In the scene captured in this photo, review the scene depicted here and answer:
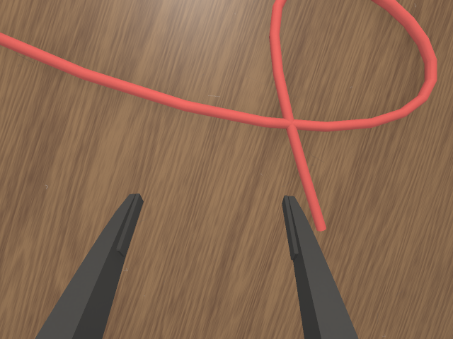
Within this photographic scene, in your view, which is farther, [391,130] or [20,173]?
[391,130]

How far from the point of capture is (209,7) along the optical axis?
0.481ft

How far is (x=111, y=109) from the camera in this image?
144 mm

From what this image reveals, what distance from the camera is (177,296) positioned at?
0.15 meters

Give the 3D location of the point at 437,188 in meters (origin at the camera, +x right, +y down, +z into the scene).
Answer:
(0.158, 0.015, 0.170)

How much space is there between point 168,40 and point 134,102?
0.04m

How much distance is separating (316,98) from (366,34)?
57 mm

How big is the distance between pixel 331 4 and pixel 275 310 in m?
0.22

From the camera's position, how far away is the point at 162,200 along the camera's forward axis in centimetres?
15.0

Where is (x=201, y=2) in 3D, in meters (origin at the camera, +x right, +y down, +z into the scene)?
(-0.016, -0.107, 0.146)

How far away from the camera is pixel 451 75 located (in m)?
0.17

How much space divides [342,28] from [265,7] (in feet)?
0.18

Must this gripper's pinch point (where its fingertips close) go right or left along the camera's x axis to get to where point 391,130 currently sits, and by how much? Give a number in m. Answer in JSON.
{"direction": "right", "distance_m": 0.126}

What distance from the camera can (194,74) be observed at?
0.15m

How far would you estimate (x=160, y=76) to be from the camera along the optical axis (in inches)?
5.74

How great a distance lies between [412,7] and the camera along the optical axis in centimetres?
16.1

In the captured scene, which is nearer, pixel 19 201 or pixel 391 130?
pixel 19 201

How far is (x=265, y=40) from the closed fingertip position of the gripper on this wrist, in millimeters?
113

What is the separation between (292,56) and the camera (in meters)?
0.15

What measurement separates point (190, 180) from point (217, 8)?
0.11 metres

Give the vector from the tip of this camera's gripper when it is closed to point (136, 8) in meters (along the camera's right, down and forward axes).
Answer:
(-0.049, -0.115, 0.034)

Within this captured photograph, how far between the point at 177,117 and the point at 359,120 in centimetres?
12.2

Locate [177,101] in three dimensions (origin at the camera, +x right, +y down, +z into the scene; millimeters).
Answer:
(-30, -42, 141)
